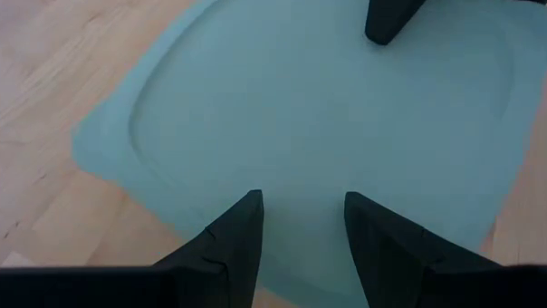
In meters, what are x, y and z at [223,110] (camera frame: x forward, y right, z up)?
(0.178, -0.030, 0.026)

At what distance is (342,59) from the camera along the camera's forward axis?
183 millimetres

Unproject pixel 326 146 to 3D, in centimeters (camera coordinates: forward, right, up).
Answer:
(17.0, 3.1, 0.4)

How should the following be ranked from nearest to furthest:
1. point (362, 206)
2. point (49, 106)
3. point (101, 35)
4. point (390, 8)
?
point (362, 206) → point (390, 8) → point (49, 106) → point (101, 35)

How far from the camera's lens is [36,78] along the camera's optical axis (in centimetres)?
23.2

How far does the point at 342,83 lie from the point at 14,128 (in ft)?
0.762

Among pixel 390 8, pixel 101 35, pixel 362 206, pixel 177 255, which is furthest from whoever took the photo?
pixel 101 35

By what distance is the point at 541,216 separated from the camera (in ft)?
0.614

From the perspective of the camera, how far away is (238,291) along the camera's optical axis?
70mm

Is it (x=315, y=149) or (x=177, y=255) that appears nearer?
(x=177, y=255)

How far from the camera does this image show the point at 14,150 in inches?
8.02

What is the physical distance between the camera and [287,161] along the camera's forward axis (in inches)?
6.64

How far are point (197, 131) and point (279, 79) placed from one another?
0.194ft

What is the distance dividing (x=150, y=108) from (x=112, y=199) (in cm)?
6.5

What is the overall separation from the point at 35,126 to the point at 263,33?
0.578 feet

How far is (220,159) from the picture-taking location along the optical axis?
16.9 cm

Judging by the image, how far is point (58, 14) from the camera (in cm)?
26.4

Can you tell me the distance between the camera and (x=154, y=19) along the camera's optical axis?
26.2 cm

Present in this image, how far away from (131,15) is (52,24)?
0.221ft

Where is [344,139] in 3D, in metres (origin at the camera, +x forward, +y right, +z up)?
(0.171, 0.042, 0.008)

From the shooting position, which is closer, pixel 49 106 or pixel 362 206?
pixel 362 206

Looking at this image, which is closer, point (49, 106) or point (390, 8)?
point (390, 8)

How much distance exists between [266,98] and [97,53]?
0.163m
